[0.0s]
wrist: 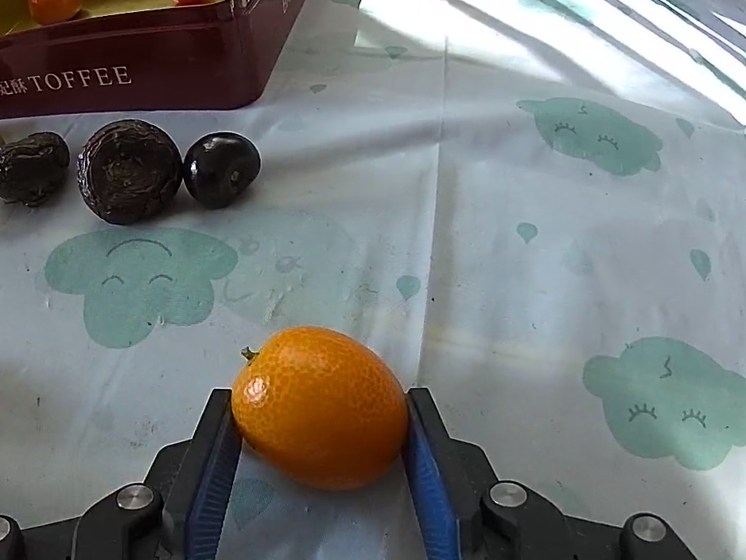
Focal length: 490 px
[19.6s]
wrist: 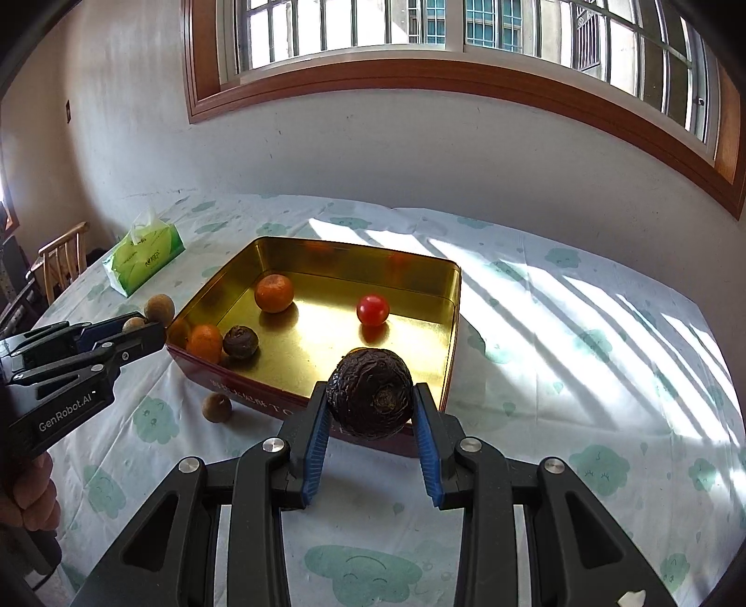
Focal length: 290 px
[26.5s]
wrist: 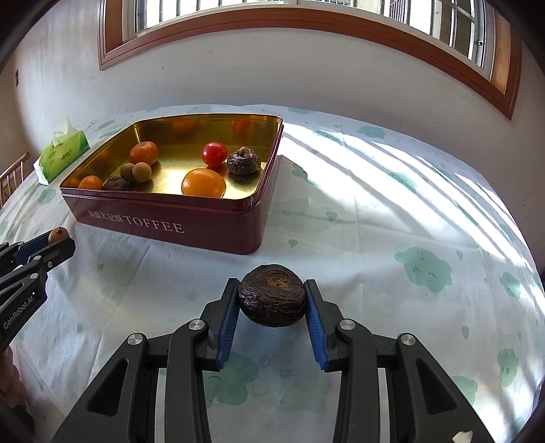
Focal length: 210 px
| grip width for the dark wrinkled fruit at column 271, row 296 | 1.4 inches |
